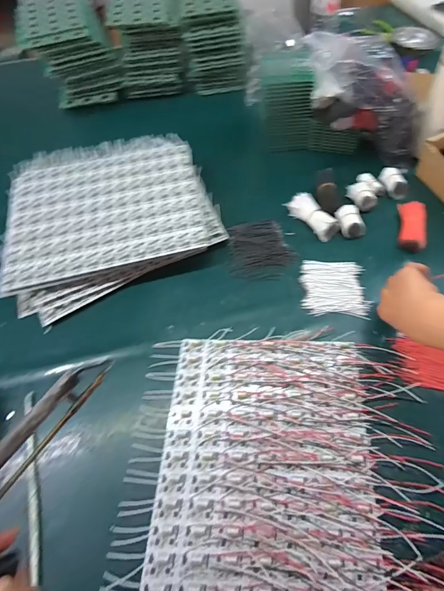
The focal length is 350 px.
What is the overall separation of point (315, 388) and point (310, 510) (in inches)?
5.02

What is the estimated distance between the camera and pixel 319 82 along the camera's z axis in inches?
21.93

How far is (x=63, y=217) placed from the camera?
0.589 meters

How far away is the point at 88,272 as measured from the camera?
55.3cm

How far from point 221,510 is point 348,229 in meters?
0.421

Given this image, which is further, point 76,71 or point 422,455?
point 76,71

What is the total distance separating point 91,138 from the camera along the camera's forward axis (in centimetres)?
85.4

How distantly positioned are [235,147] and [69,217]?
512mm

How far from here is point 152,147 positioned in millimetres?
665

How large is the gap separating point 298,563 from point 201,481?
0.128 metres

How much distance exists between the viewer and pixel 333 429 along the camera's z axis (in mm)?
456

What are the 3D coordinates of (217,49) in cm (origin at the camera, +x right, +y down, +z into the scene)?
(-1.4, -54.8, 70.4)

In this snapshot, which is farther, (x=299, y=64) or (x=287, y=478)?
(x=299, y=64)

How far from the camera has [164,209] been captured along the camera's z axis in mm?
581

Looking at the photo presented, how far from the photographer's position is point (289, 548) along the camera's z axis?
1.372 ft

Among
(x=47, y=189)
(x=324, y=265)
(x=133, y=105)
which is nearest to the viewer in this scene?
(x=324, y=265)

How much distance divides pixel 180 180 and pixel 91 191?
0.497 ft

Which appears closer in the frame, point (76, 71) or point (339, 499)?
point (339, 499)

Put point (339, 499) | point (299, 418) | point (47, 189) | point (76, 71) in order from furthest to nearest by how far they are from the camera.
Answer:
1. point (76, 71)
2. point (47, 189)
3. point (299, 418)
4. point (339, 499)

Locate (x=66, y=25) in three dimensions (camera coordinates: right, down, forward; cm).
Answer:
(-31.1, -54.0, 65.9)

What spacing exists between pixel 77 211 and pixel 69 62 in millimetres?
370

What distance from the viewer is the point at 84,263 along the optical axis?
552mm

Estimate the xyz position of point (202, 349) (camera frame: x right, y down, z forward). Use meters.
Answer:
(-0.024, 0.069, 0.531)
